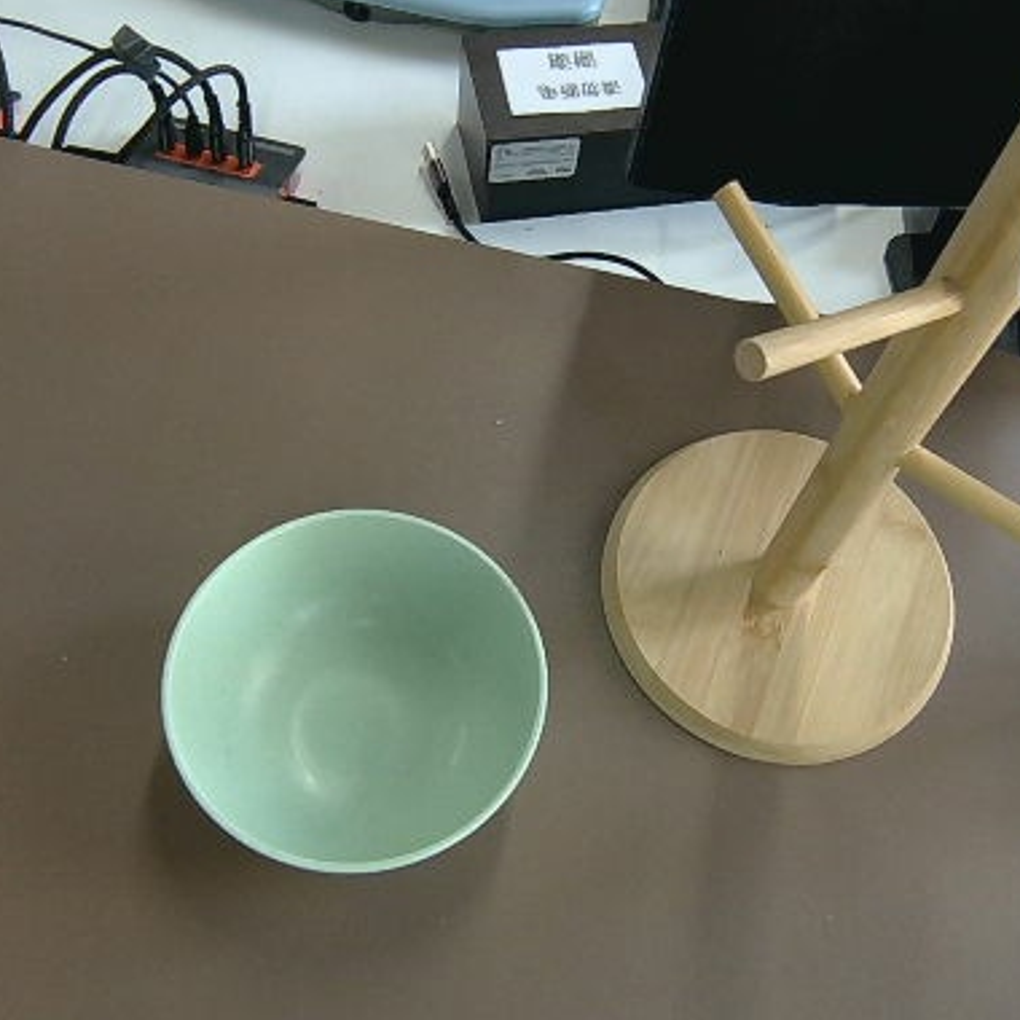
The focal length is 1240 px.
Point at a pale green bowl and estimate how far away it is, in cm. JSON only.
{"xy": [358, 661], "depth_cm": 48.4}
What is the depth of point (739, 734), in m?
0.492
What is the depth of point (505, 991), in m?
0.452
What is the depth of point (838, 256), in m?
0.752
